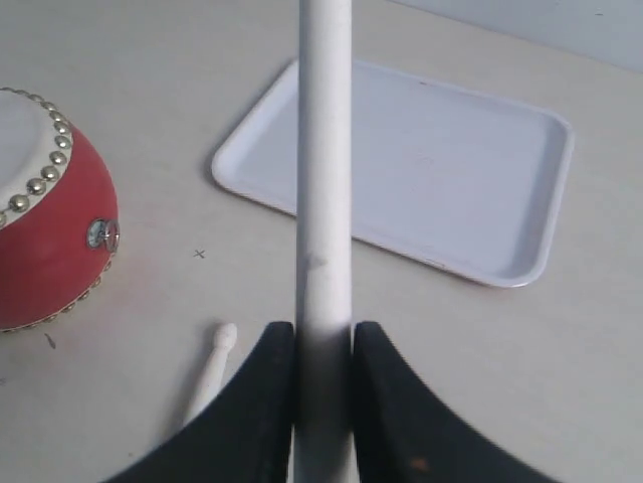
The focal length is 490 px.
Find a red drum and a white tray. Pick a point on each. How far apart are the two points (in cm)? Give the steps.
Red drum: at (45, 236), depth ≈ 27.7 cm
White tray: at (452, 171), depth ≈ 41.2 cm
Gap in the image plane ≈ 26.7 cm
Depth gap = 41.2 - 27.7 = 13.5 cm
Total distance = √(gap in the image plane² + depth gap²) = √(26.7² + 13.5²) = 29.9 cm
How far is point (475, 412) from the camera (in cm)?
29.3
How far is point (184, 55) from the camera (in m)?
0.528
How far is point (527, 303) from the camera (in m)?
0.337
